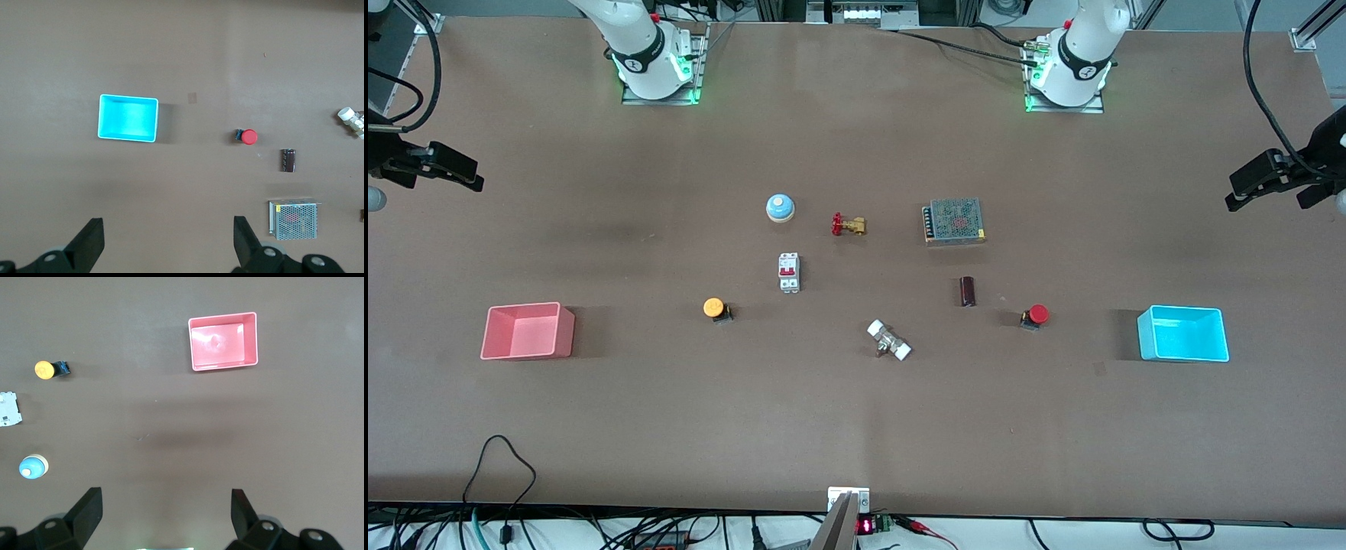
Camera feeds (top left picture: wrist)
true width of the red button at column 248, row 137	3.6cm
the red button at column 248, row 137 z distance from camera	53.3cm
